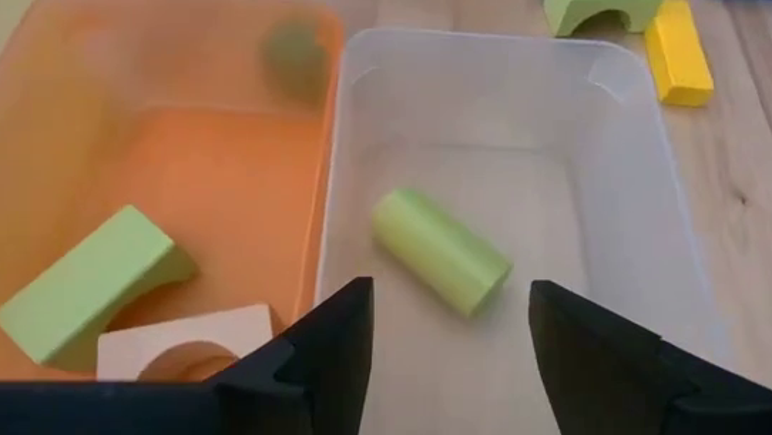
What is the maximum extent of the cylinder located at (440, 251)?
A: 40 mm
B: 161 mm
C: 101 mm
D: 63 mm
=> D
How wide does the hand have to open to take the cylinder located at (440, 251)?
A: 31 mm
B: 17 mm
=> A
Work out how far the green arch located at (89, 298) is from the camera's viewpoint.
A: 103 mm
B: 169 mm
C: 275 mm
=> B
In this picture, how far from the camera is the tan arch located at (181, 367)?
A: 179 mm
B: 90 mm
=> A
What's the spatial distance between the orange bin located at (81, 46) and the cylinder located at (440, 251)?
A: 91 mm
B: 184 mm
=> B
